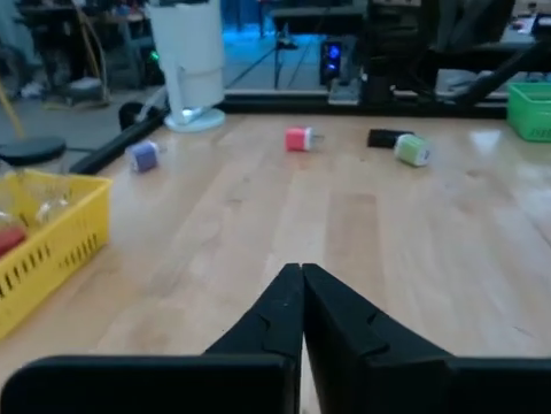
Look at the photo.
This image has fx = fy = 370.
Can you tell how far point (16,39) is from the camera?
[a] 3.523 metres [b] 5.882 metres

a

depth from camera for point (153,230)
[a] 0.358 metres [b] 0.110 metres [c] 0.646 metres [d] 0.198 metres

a

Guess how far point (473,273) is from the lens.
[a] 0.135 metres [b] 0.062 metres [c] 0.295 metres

c

